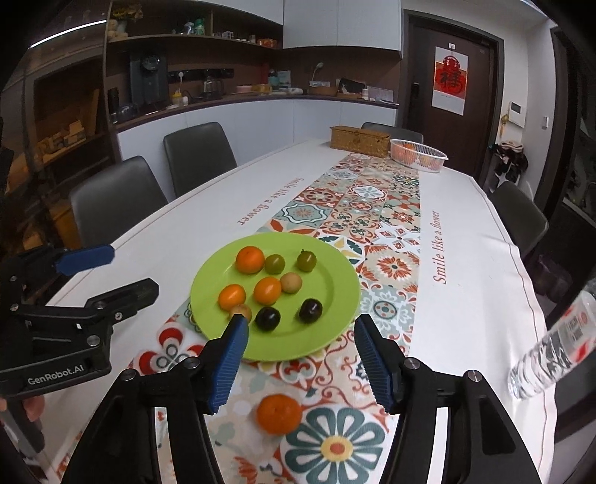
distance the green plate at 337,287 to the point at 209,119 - 121.5cm.
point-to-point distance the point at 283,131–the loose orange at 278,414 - 195.0cm.
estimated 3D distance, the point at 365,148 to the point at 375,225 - 60.6cm.
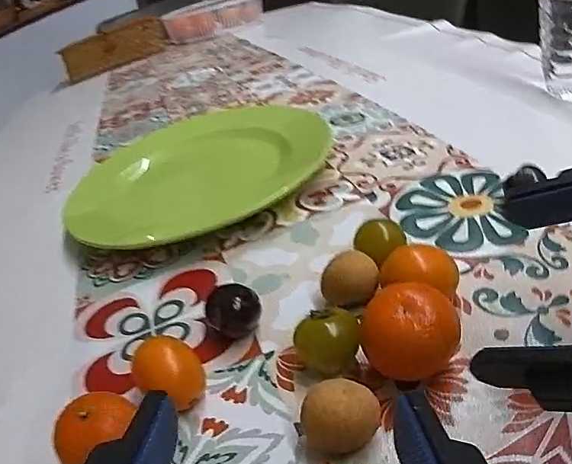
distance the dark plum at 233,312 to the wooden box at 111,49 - 101.7cm.
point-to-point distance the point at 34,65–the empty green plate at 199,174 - 185.7cm.
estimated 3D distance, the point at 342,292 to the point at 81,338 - 14.9cm.
